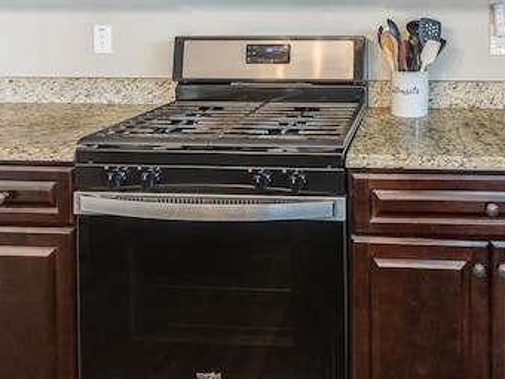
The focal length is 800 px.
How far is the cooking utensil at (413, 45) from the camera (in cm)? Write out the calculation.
Endpoints: (411, 20), (416, 70)
Physical span ≈ 15.3 cm
Span in the image = √((416 − 411)² + (70 − 20)²) = 50 px
Distance = focal length × physical span / span in the image = 800 × 15.3 / 50 = 244.8 cm
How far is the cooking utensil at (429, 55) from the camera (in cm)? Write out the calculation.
Endpoints: (434, 40), (424, 71)
Physical span ≈ 9.9 cm
Span in the image = √((434 − 424)² + (71 − 40)²) = 33 px
Distance = focal length × physical span / span in the image = 800 × 9.9 / 33 = 240.0 cm
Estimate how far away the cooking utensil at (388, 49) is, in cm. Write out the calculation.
Endpoints: (382, 27), (396, 71)
Physical span ≈ 14.0 cm
Span in the image = √((396 − 382)² + (71 − 27)²) = 46 px
Distance = focal length × physical span / span in the image = 800 × 14.0 / 46 = 243.5 cm
